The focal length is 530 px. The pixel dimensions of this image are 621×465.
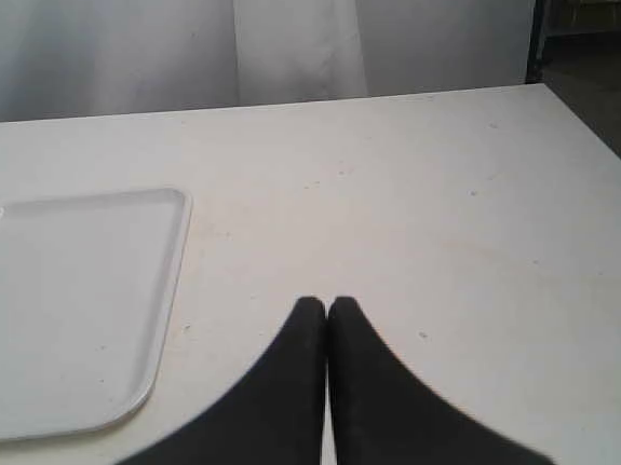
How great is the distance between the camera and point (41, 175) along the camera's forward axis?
565 millimetres

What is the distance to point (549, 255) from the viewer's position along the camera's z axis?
40.9 cm

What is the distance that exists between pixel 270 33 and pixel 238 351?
52.7 cm

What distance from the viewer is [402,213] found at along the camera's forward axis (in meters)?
0.467

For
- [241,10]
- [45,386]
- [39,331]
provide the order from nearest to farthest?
1. [45,386]
2. [39,331]
3. [241,10]

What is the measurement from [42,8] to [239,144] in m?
0.410

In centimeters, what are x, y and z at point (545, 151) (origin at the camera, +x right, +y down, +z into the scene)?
(23.9, -8.2, 53.9)

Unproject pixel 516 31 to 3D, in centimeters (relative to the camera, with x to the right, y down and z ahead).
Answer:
(31.8, -31.0, 81.5)

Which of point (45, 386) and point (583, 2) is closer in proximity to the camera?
point (45, 386)

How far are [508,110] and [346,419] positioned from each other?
0.623 meters

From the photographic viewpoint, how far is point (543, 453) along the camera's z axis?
0.930 ft

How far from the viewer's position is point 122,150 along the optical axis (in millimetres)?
602

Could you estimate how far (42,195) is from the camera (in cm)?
52.6

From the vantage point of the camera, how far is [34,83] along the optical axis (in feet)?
2.711

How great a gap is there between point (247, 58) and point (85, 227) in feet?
1.330

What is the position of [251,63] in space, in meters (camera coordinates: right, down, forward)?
(-0.087, -0.249, 0.778)

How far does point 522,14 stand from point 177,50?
523mm

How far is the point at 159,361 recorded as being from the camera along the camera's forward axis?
348 mm

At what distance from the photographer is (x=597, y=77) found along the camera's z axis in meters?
2.509

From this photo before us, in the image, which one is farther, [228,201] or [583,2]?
[583,2]

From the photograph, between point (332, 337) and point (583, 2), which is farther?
point (583, 2)

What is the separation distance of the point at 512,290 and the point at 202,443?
35.5cm

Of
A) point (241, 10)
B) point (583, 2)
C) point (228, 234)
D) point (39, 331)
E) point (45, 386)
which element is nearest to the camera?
point (45, 386)
